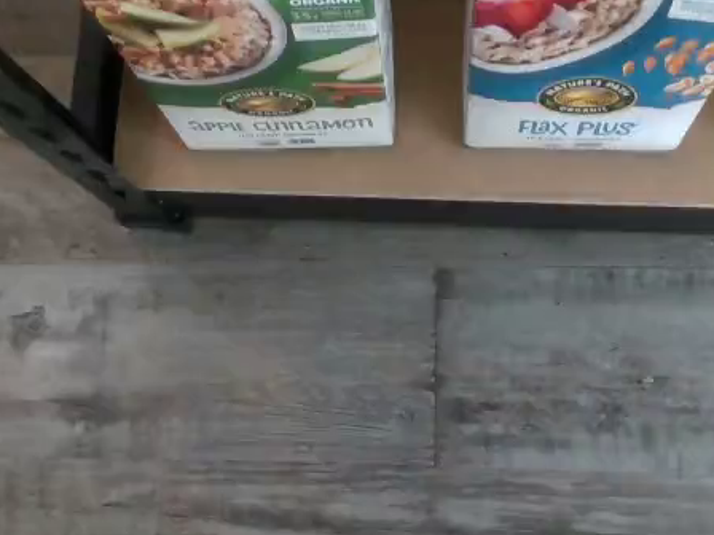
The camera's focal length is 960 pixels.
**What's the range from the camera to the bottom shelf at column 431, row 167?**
57.7 centimeters

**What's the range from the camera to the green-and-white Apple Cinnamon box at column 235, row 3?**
40.3 centimeters

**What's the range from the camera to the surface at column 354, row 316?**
64.3 centimeters

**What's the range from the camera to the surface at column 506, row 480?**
61.3 centimeters

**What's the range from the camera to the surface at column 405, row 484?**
61.9 centimeters

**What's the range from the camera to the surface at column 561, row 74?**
46.9 centimeters

